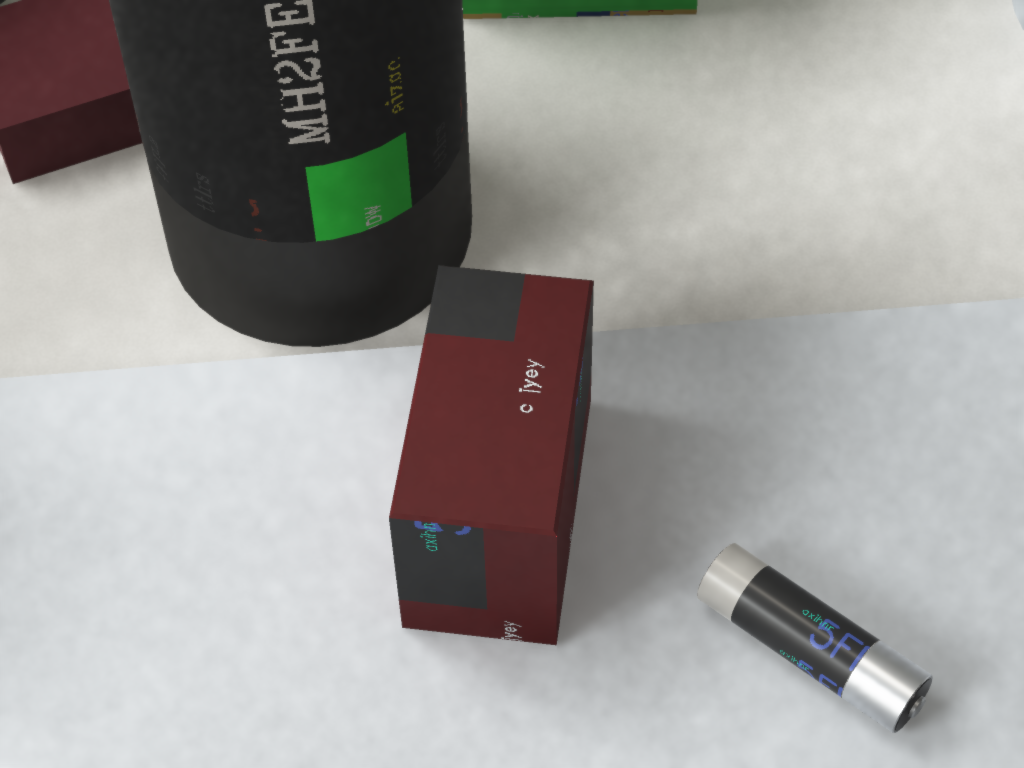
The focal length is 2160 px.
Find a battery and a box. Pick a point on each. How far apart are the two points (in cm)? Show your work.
Battery: at (815, 637), depth ≈ 44.2 cm
Box: at (493, 455), depth ≈ 43.0 cm
Difference across the image ≈ 7.6 cm
Depth difference = 44.2 - 43.0 = 1.2 cm
Straight-line distance = sqrt(difference across the image^2 + depth difference^2) = sqrt(7.6^2 + 1.2^2) = 7.7 cm
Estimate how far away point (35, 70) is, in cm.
54.2
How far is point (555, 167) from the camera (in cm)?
54.8
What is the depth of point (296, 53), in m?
0.435
